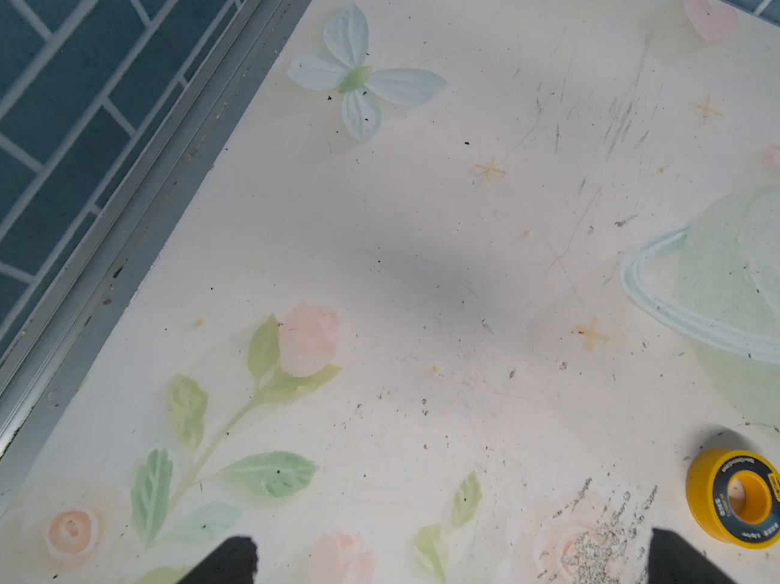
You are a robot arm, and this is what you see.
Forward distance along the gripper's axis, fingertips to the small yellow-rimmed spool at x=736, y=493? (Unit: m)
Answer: 0.120 metres.
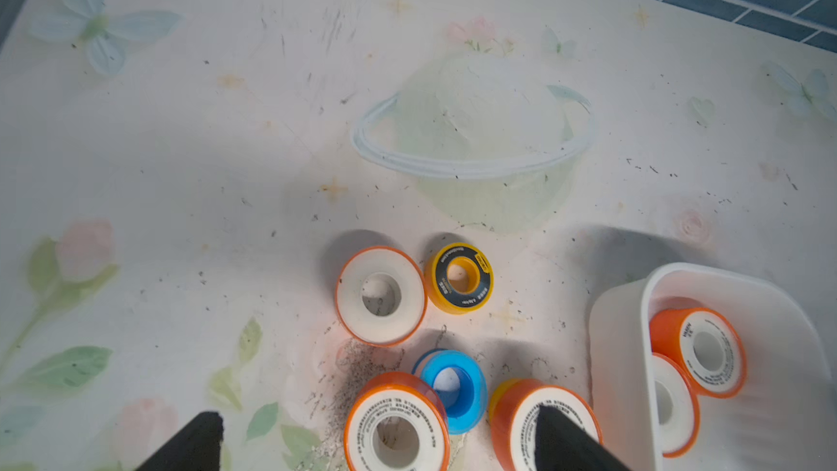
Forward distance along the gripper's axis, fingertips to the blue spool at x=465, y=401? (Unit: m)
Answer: 0.108 metres.
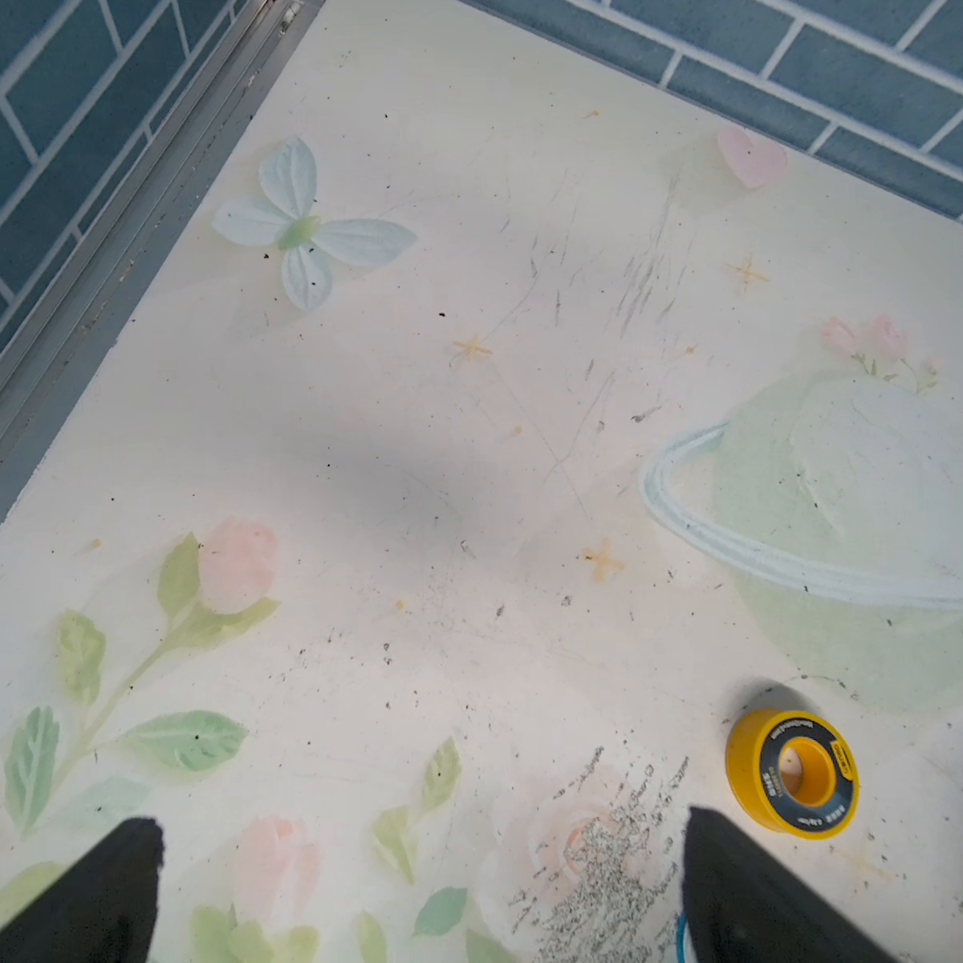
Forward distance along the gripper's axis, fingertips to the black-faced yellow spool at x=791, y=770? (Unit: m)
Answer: 0.124 metres.
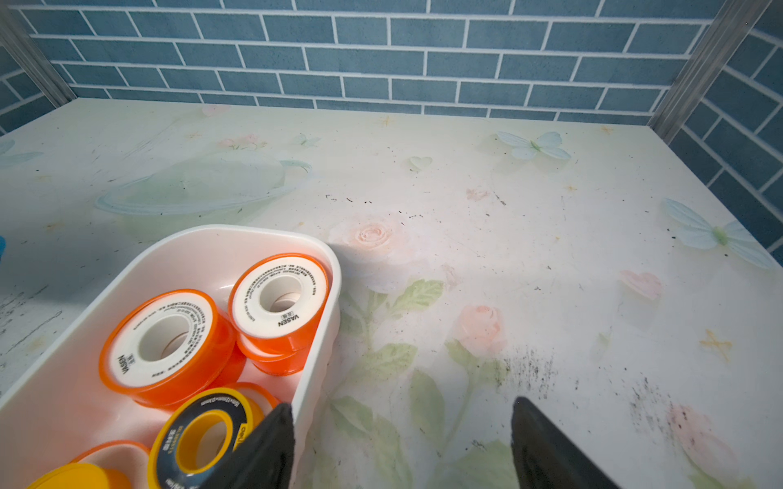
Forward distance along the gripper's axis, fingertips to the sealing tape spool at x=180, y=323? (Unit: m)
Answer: 0.096 metres.
